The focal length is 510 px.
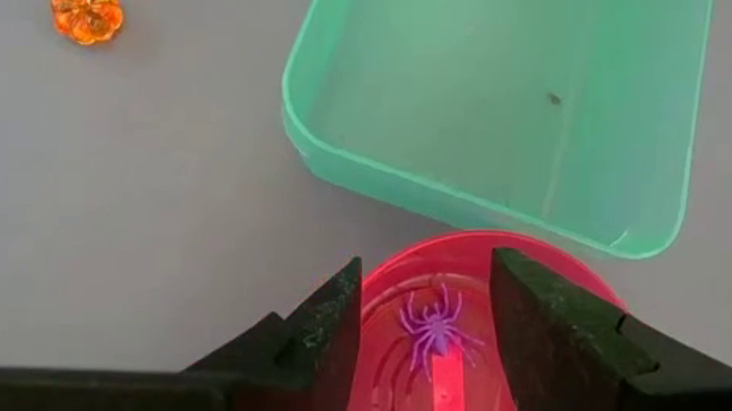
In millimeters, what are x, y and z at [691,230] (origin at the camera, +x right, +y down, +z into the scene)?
(152, 11, 238)

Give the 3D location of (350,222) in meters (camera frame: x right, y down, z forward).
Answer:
(-0.006, 0.006, 0.203)

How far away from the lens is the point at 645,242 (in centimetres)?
15.9

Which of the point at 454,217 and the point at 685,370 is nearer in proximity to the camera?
the point at 685,370

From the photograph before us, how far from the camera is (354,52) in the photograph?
213 mm

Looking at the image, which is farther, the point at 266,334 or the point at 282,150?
the point at 282,150

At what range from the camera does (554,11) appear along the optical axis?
23.8 cm

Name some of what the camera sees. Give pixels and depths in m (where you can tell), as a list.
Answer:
- pink bowl (550, 261)
- purple spider (432, 328): 0.196 m
- teal tray (329, 154): 0.138 m

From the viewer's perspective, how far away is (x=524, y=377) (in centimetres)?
8.6

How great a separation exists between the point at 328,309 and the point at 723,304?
0.770ft

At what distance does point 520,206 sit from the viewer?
220 millimetres

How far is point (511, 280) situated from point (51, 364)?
16.2cm

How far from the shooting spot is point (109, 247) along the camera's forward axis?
18.3cm

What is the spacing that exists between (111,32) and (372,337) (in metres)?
0.150

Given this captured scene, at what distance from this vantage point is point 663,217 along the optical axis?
6.34 inches

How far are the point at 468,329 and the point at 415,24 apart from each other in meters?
0.130

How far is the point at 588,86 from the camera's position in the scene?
23.1 centimetres

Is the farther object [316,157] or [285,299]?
[285,299]
